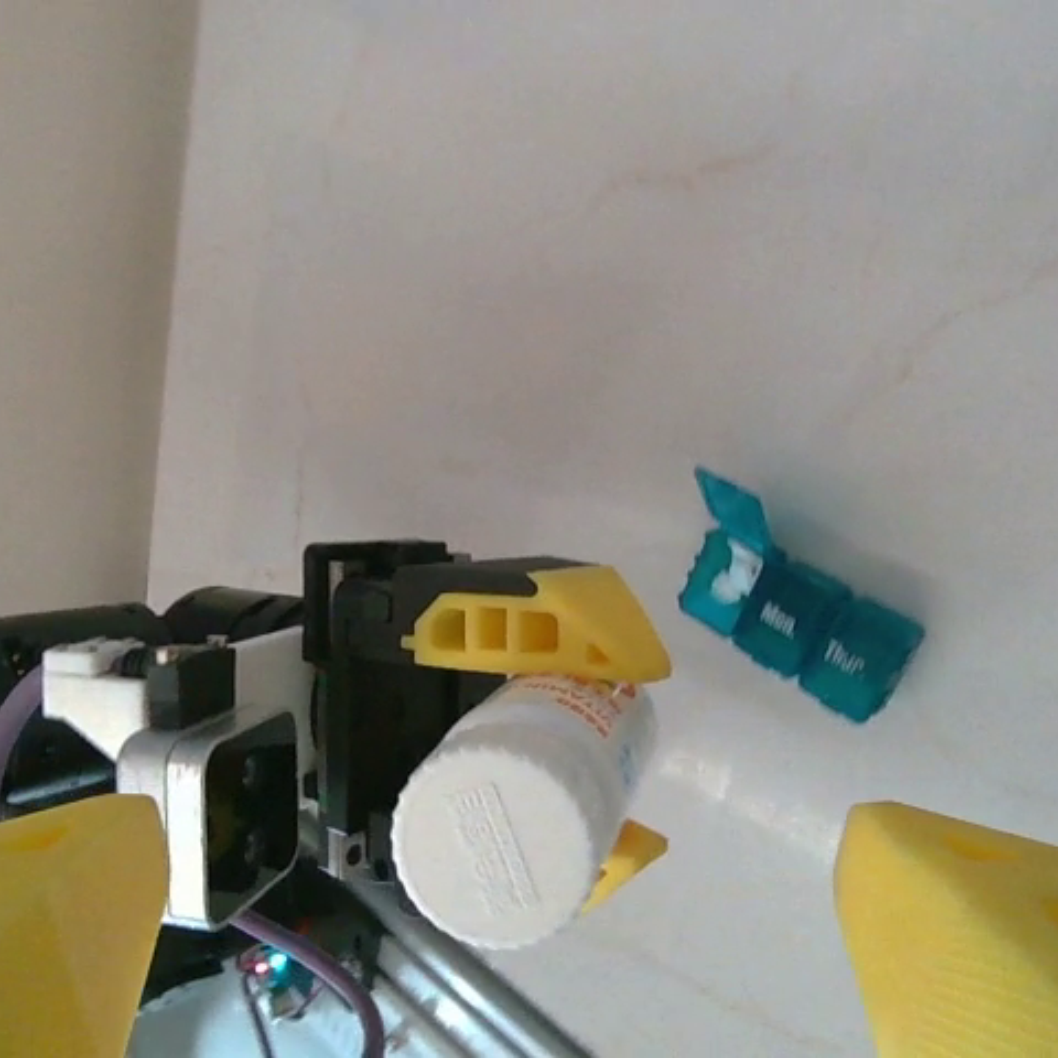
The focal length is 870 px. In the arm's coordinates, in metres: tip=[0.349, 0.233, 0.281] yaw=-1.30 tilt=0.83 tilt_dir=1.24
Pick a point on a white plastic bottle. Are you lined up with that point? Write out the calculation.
White plastic bottle: at (510, 814)
Spot straight below the gripper: (1023, 610)
Gap right in the image ≈ -0.046 m
Gap up in the image ≈ -0.024 m
Image right, in the arm's axes = (cos(yaw), sin(yaw)) = (cos(-1.30), sin(-1.30)) = (0.267, -0.964)
Image up, in the arm's axes = (-sin(yaw), cos(yaw)) = (0.964, 0.267)
Move = gap right × image right + gap up × image up = -0.046 × (0.267, -0.964) + (-0.024) × (0.964, 0.267) = (-0.035, 0.038) m
New position = tip + move = (0.349, 0.233) + (-0.035, 0.038) = (0.314, 0.271) m
Distance to move = √((-0.035)² + 0.038²) = 0.052 m
Lined up (within 0.02 m)? 0.052 ≥ 0.02, so no
